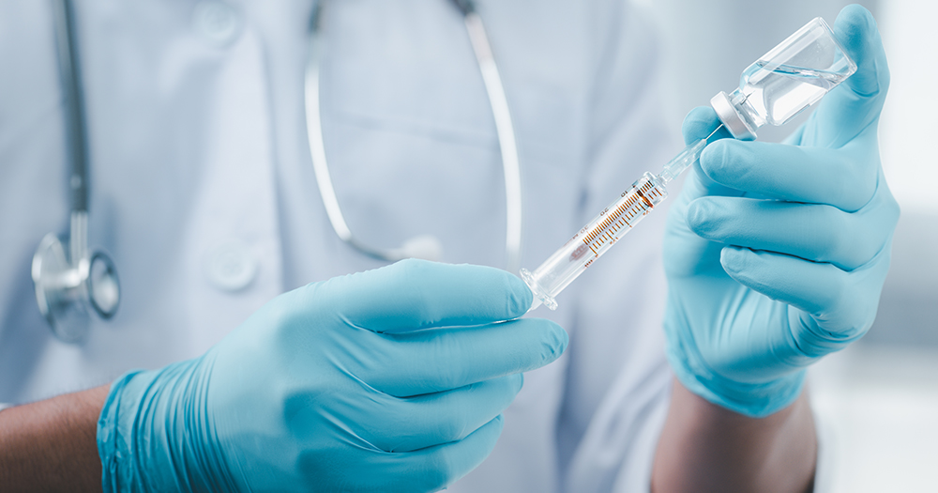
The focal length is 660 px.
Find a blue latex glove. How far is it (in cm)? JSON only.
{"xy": [782, 242], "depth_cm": 24.7}
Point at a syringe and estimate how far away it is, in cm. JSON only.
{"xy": [607, 228], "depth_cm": 26.9}
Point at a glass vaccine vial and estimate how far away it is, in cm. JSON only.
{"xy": [785, 81], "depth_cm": 23.8}
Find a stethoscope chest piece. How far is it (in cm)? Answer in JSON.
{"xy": [73, 288], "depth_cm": 30.0}
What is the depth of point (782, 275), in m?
0.243
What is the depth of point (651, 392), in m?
0.377
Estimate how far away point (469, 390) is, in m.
0.262
